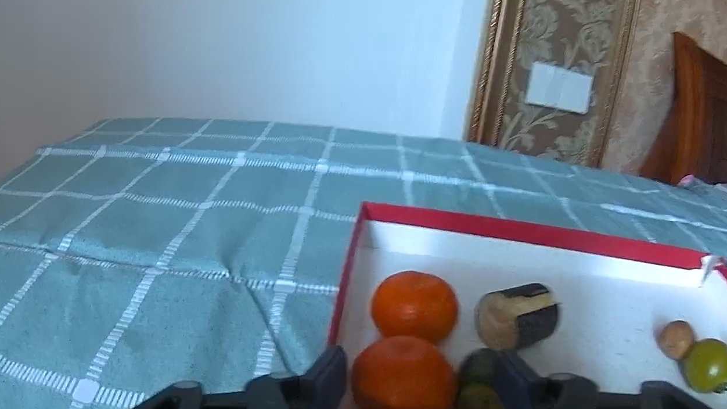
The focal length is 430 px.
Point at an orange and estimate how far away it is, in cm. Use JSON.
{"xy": [418, 304], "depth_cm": 21.2}
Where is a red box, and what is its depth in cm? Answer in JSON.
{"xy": [618, 289], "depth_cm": 31.3}
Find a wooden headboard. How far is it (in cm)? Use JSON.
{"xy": [724, 131], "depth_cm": 107.3}
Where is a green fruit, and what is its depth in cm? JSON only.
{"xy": [709, 367], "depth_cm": 21.0}
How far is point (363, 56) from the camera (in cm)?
76.1
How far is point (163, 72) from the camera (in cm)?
63.3
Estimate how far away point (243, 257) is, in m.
0.272
